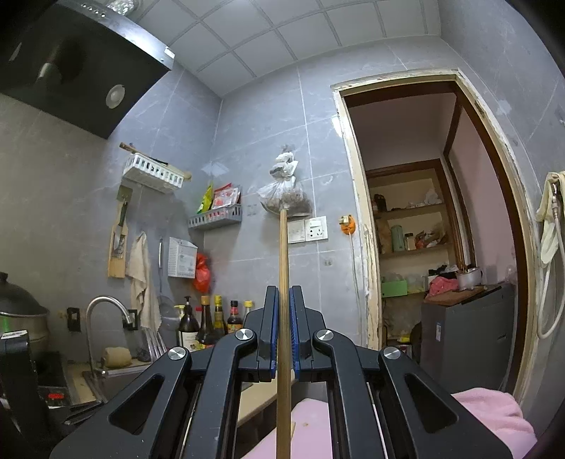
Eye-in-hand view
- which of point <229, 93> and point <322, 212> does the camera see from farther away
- point <229, 93>
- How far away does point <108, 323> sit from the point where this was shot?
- 54.5 cm
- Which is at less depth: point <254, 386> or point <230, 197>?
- point <254, 386>
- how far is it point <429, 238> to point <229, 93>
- 206.8 cm
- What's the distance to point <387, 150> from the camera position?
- 187.3 cm
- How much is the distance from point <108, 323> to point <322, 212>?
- 90.2 cm
